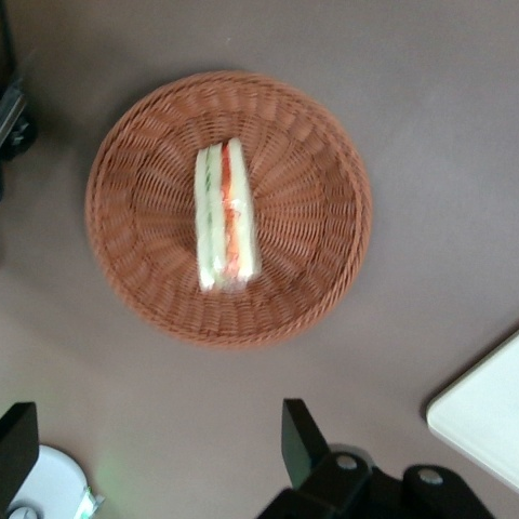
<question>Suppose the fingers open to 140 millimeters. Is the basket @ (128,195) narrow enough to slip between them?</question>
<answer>Nope.</answer>
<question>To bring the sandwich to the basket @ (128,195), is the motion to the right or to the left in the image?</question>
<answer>left</answer>
